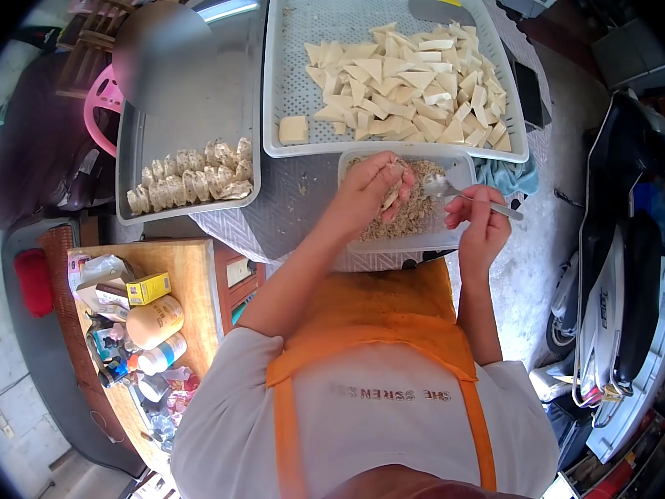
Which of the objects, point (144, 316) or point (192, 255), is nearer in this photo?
point (144, 316)

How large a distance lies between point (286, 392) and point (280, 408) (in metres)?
0.02

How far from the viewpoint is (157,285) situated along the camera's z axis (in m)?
0.53

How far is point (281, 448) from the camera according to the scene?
0.14m

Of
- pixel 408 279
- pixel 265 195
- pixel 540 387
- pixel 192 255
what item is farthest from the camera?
pixel 540 387

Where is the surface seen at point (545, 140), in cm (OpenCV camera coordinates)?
(46.7, -24.8, 37.4)

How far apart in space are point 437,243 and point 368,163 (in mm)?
220

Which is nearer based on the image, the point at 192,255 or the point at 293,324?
the point at 293,324

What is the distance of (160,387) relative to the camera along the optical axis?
57.3cm

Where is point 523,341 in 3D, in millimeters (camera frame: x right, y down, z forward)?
(1123, 519, 1110)

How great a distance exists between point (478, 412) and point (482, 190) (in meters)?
0.24

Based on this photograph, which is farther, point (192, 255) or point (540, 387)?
point (540, 387)

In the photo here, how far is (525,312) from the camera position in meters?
1.09

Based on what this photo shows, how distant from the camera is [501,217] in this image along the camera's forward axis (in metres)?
0.25

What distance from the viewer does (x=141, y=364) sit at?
17.80 inches

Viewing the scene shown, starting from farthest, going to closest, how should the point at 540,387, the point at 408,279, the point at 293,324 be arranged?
the point at 540,387 > the point at 408,279 > the point at 293,324

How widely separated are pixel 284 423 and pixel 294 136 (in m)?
0.39

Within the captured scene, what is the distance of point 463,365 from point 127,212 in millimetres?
618

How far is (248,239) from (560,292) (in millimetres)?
1415

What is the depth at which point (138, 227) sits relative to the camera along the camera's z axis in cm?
116.8

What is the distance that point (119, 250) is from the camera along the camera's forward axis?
57.9 centimetres

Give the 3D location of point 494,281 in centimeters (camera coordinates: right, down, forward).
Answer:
(80.9, 14.9, 108.8)

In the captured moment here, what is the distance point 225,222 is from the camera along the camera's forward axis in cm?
42.6
